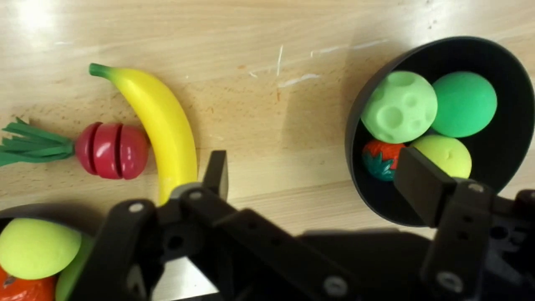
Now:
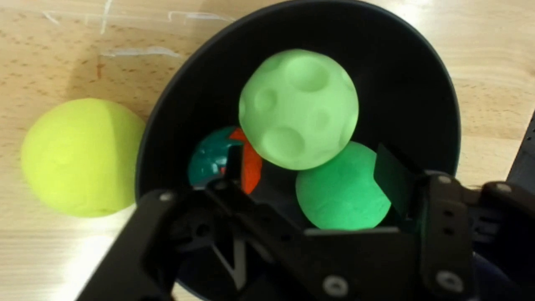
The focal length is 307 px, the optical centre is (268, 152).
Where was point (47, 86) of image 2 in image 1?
[254, 111]
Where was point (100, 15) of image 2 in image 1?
[276, 65]
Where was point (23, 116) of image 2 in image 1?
[244, 131]
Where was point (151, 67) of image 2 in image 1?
[306, 86]
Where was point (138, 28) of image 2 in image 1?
[296, 67]
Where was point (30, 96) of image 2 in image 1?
[246, 119]
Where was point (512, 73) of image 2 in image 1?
out of view
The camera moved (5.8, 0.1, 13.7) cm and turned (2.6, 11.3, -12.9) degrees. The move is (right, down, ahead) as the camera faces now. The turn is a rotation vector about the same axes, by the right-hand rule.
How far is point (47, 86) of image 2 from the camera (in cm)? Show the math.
Same point in image 1: (254, 111)
Lens distortion: small
Without the rotation = (254, 111) rotated by (-2.6, -11.3, 12.9) degrees = (201, 115)
Disparity in x = 201 − 47 = 154 px
Pixels from centre = 201 − 268 = -67 px
Depth = (focal length × move right − pixels from centre × move ahead) ÷ disparity = (307 × 5.8 − (-67) × 13.7) ÷ 154 = (1780.6 − (-917.9)) ÷ 154 = 2698.5 ÷ 154 = 17.5 cm
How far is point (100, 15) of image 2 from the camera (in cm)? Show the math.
Same point in image 1: (276, 65)
Lens distortion: small
Without the rotation = (276, 65) rotated by (-2.6, -11.3, 12.9) degrees = (233, 76)
Disparity in x = 233 − 100 = 133 px
Pixels from centre = 233 − 268 = -35 px
Depth = (focal length × move right − pixels from centre × move ahead) ÷ disparity = (307 × 5.8 − (-35) × 13.7) ÷ 133 = (1780.6 − (-479.5)) ÷ 133 = 2260.1 ÷ 133 = 17.0 cm
